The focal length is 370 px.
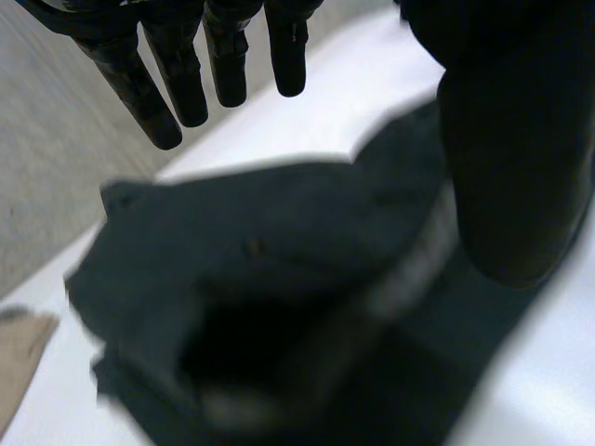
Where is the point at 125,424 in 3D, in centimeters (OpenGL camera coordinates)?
(-12.7, -14.5, -26.5)

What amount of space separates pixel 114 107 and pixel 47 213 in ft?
0.724

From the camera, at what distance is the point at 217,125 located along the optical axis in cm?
78.6

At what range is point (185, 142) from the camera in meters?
0.755

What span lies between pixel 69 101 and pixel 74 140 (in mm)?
65

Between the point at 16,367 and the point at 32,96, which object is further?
the point at 32,96

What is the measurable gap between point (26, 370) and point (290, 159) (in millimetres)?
355

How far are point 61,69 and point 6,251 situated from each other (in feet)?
1.036

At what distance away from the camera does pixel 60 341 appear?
38.8 centimetres

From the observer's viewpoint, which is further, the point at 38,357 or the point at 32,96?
the point at 32,96

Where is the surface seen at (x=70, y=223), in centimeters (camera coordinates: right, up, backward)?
(-41.1, 0.5, -65.2)

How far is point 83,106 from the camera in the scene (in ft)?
2.059

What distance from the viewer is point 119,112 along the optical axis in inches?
26.22

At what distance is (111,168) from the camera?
67.6cm

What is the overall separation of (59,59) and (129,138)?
16.0cm

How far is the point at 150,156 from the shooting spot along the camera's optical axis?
716 millimetres

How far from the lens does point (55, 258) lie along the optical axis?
2.108 feet

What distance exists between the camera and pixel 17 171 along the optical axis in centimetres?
58.7

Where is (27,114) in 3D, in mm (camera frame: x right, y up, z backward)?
(-437, 180, -583)

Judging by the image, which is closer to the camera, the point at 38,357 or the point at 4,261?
the point at 38,357

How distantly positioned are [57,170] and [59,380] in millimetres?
420
